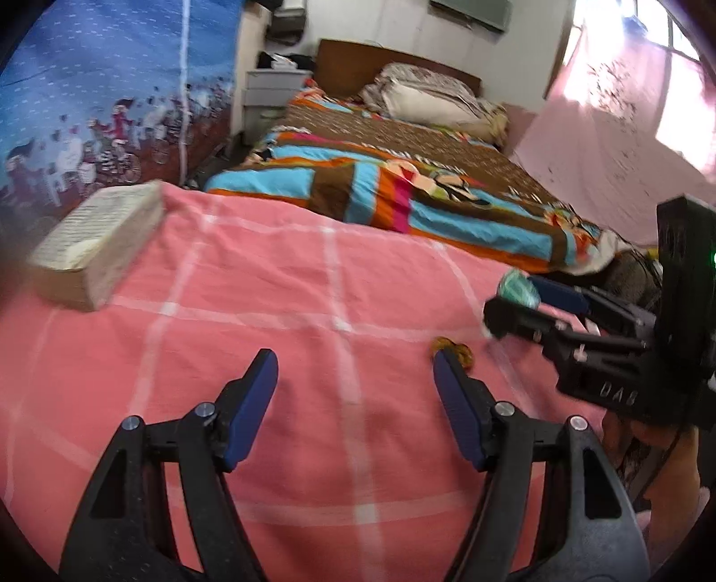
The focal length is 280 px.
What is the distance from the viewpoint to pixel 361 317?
165 mm

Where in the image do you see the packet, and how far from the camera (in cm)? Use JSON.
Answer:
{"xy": [519, 289], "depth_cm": 15.1}

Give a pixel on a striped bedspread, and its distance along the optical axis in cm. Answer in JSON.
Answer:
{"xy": [403, 179], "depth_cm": 49.3}

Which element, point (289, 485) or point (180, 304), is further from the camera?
point (180, 304)

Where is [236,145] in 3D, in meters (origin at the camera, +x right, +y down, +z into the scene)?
(-0.798, -0.966, 1.598)

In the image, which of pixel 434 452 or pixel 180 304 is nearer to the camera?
pixel 434 452

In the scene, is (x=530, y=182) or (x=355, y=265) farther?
(x=530, y=182)

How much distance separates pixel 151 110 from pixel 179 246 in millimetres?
795

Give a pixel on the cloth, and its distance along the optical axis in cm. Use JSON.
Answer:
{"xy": [269, 291], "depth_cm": 16.3}

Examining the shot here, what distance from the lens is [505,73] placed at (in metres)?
1.49

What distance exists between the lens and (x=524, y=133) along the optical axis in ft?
4.65

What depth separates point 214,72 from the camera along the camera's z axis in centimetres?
85.1

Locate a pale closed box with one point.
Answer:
[96, 242]

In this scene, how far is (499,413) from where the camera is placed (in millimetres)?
65

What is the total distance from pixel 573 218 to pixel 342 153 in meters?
0.89

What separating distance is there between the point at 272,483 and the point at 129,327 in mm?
116

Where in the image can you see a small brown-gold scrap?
(454, 349)

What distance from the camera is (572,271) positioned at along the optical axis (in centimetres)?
56.6

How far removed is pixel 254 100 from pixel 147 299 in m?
1.96

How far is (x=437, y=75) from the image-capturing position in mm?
1482

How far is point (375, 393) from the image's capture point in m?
0.13

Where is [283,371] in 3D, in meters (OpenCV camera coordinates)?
(-0.034, 0.042, 0.128)
